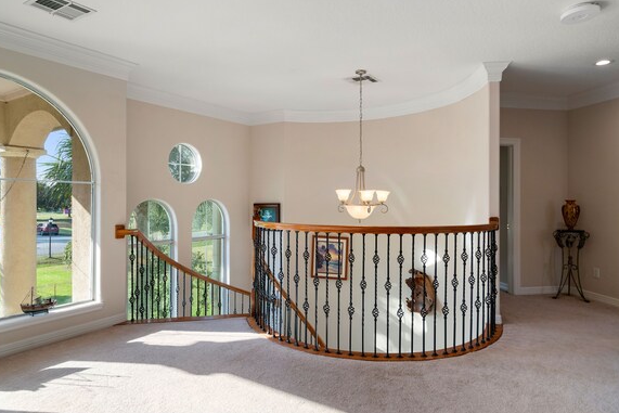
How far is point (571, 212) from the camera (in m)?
5.30
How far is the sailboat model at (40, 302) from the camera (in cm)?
361.2
